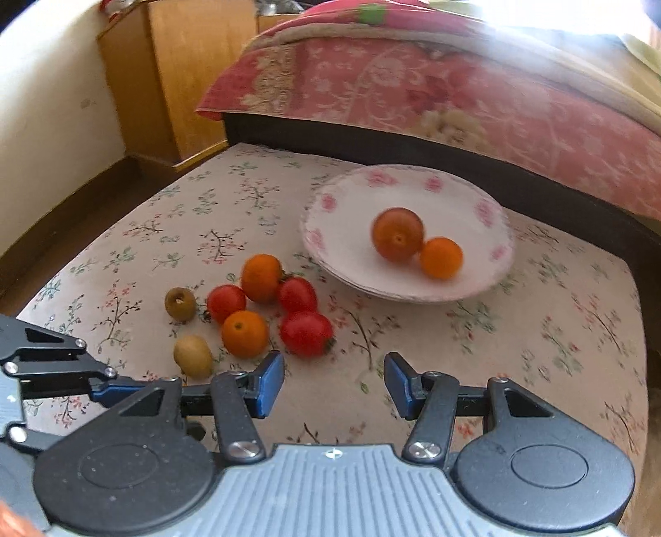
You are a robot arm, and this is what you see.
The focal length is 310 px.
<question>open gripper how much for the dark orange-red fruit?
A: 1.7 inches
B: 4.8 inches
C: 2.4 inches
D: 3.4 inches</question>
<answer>A</answer>
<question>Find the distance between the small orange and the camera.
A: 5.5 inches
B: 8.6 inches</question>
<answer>B</answer>
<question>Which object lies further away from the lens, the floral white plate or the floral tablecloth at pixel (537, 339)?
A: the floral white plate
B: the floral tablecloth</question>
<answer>A</answer>
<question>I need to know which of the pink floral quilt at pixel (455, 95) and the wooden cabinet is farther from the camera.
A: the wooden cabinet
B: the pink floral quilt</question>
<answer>A</answer>
